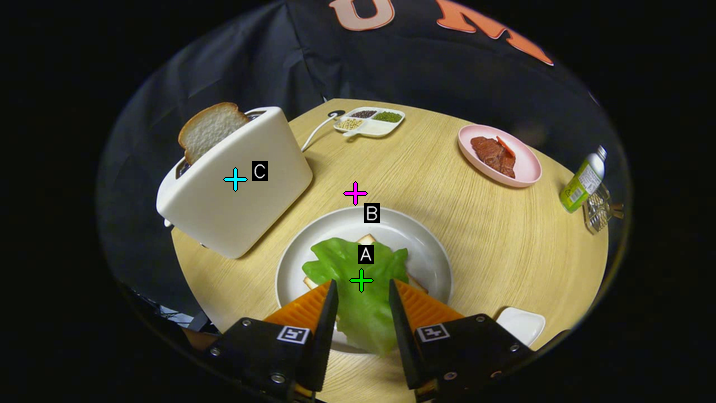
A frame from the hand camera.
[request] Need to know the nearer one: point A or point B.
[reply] point A
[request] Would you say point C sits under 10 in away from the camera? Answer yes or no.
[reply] yes
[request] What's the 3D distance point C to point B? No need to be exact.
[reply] 7 in
